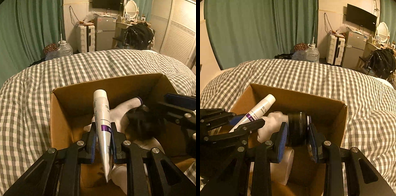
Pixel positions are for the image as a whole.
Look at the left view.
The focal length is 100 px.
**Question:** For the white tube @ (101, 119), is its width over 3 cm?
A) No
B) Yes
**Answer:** A)

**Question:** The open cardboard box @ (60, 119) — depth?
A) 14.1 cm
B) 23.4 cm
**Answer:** A)

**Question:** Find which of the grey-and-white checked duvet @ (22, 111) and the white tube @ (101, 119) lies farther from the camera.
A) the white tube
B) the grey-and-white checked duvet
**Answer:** B)

